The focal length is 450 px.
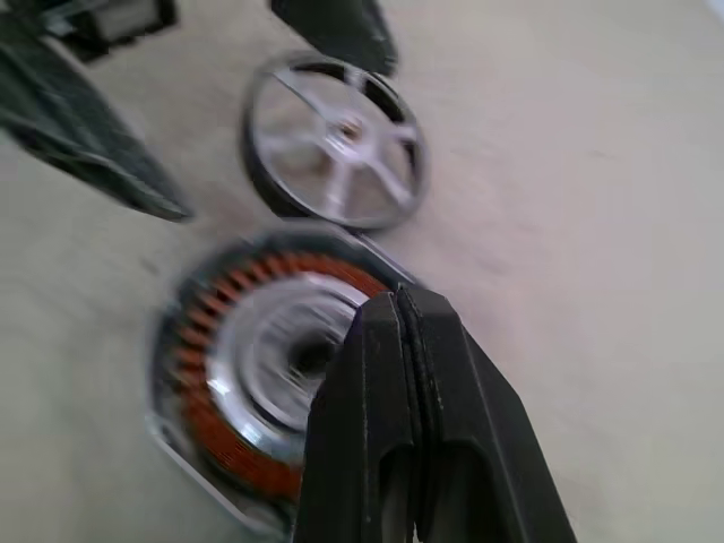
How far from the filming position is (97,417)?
113mm

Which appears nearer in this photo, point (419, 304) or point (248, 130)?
point (419, 304)

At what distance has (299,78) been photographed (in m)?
0.16

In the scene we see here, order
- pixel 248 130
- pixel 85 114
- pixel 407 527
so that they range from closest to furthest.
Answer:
pixel 407 527 < pixel 85 114 < pixel 248 130

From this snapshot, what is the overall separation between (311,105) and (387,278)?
0.07 m

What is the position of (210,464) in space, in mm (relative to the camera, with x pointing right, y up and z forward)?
(-36, -47, 107)

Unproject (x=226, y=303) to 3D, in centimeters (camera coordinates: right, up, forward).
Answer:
(-3.4, -0.9, 11.6)

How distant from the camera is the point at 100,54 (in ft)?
0.46

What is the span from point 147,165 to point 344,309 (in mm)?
59

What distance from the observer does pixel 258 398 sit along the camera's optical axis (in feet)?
0.36

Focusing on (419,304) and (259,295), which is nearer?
(419,304)

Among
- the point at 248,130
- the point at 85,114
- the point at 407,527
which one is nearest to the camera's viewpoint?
the point at 407,527

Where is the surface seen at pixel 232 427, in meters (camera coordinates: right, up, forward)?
(-0.031, -0.038, 0.108)

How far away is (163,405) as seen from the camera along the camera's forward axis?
0.11m

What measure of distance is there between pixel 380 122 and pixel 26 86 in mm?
104

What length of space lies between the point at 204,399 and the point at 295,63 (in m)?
0.12

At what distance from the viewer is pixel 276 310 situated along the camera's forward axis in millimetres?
115

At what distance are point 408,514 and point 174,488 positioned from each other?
73 mm

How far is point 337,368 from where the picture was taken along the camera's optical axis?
0.229ft

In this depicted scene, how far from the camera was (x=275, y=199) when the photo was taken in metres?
0.14

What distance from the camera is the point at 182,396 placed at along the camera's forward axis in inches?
4.34
